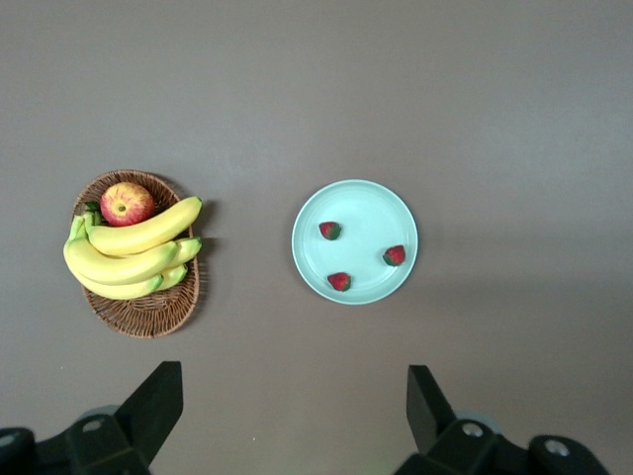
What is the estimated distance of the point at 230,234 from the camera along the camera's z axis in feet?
2.100

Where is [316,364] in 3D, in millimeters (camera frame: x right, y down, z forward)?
(-6, 213, 663)

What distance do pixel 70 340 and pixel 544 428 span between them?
0.847 m

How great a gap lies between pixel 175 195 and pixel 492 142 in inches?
19.76

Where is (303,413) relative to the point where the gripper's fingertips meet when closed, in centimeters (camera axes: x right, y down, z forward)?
(-1.9, 24.1, 51.2)

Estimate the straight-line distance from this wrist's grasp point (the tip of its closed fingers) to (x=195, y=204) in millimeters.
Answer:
467

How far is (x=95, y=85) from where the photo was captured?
2.024 feet

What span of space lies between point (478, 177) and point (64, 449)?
0.617m

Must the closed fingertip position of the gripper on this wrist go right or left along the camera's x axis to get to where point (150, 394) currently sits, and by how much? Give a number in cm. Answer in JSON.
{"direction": "left", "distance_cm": 4.4}

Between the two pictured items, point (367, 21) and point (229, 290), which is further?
point (229, 290)

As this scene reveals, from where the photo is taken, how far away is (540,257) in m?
0.616

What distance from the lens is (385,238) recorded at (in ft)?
2.038

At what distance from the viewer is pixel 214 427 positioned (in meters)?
0.691

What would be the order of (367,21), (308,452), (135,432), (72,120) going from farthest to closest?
1. (308,452)
2. (72,120)
3. (367,21)
4. (135,432)

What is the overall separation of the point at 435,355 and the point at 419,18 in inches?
21.19

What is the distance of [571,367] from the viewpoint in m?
0.636

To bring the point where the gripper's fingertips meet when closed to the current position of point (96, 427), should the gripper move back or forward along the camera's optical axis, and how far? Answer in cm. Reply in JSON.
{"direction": "back", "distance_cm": 6.2}

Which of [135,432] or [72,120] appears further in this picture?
[72,120]

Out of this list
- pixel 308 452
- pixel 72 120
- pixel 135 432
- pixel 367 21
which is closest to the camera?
pixel 135 432

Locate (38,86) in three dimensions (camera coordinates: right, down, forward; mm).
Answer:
(-461, -254, 622)

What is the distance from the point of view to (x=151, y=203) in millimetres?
593

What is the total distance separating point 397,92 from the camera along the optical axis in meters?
0.594

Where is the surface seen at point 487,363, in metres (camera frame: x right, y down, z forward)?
(0.283, 0.206, 0.643)

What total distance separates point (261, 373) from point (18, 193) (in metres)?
0.520

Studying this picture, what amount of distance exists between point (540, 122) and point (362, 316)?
415mm

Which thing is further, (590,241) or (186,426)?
(186,426)

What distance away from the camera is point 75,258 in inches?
22.08
